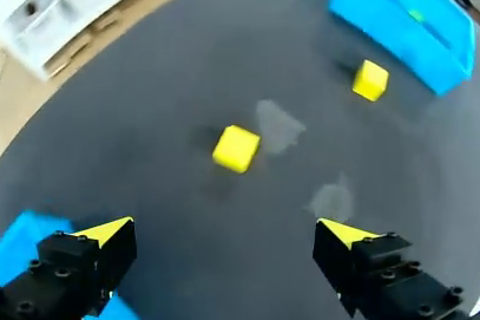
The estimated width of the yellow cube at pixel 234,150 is 3.3 centimetres.
